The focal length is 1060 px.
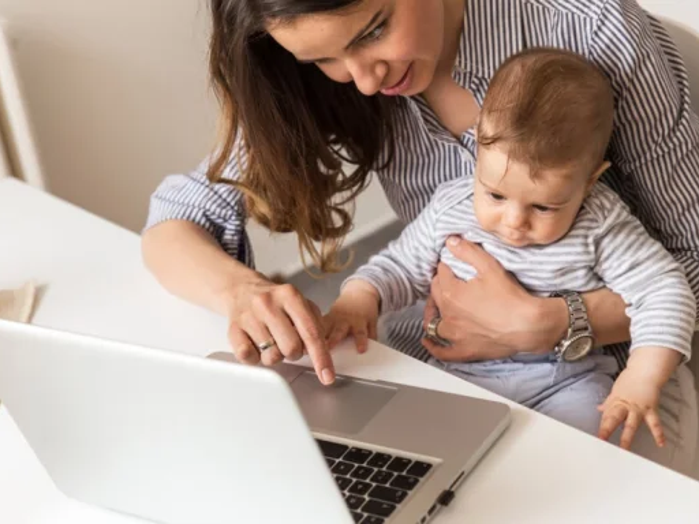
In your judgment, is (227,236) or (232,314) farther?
(227,236)

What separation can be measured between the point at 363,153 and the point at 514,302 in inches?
12.4

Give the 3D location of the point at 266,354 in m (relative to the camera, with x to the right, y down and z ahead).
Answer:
(-0.09, 0.09, 1.09)

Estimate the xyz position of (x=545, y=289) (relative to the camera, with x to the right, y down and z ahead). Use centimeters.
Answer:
(23, 3, 123)

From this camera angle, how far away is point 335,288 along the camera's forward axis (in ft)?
8.89

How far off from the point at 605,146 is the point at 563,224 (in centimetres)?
10

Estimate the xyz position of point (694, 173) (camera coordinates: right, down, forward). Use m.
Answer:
(0.39, -0.10, 1.20)

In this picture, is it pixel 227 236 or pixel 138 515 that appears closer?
pixel 138 515

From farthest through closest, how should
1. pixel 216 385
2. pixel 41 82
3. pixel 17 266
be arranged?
pixel 41 82 > pixel 17 266 > pixel 216 385

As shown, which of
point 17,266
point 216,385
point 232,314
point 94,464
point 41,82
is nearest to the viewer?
point 216,385

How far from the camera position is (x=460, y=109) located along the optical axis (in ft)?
4.39

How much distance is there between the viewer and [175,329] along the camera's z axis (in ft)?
3.90

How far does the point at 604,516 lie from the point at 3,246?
2.94ft

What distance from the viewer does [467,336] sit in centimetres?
125

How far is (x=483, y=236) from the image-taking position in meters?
1.24

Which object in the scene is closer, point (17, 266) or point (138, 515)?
point (138, 515)

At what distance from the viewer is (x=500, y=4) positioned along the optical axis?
125cm

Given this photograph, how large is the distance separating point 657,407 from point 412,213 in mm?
466

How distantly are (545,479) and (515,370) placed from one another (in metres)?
0.36

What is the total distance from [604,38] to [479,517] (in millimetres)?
584

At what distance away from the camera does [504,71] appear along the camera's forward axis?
3.82ft

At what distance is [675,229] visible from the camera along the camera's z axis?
124 centimetres

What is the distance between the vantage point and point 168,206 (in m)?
1.40
